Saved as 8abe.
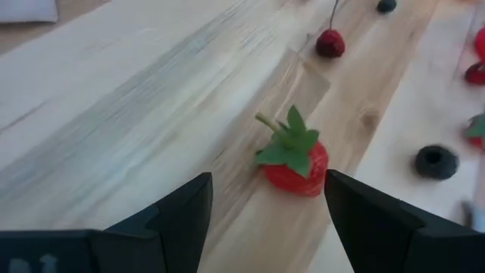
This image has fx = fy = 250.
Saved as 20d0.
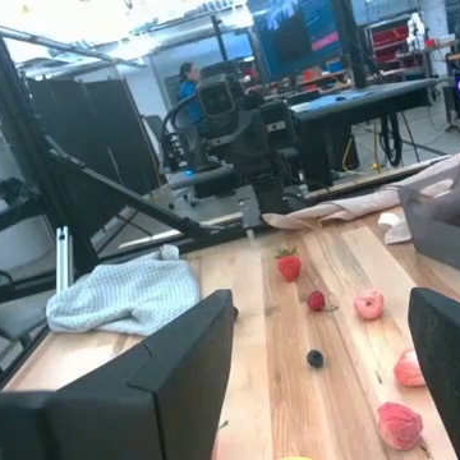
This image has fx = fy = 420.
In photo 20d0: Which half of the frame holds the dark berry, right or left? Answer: right
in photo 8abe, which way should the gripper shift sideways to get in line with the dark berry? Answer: right
